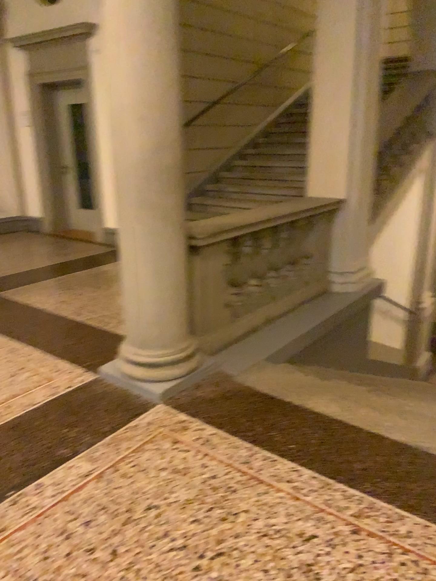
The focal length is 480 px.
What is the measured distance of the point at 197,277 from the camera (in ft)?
10.0

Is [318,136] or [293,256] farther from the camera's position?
[318,136]

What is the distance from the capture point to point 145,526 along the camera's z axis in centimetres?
187

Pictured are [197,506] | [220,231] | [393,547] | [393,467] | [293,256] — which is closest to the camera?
[393,547]

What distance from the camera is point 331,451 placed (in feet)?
7.52

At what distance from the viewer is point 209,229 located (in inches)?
119

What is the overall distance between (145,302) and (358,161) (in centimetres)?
264

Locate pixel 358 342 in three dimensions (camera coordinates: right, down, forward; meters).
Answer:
(1.33, 0.55, 4.54)

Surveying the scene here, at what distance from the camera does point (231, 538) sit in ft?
5.96

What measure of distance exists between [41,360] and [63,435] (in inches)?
37.7

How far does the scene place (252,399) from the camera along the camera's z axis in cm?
276

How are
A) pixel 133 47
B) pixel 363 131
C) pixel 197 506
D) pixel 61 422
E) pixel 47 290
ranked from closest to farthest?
pixel 197 506
pixel 133 47
pixel 61 422
pixel 363 131
pixel 47 290

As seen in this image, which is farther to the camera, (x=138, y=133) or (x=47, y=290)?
(x=47, y=290)

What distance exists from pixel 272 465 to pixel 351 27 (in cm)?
365

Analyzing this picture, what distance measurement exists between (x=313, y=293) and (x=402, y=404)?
5.77 feet

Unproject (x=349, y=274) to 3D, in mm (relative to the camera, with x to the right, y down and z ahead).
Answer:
(1299, -93, 4727)

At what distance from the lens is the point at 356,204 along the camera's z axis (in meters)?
4.55

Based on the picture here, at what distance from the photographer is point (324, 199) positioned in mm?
4324

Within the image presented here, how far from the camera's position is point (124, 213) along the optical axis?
2662mm

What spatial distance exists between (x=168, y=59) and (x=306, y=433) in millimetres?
1997

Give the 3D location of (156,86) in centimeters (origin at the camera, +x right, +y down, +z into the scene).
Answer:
(-30, -100, 244)

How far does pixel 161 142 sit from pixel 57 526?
1.83 m

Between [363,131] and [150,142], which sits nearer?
[150,142]
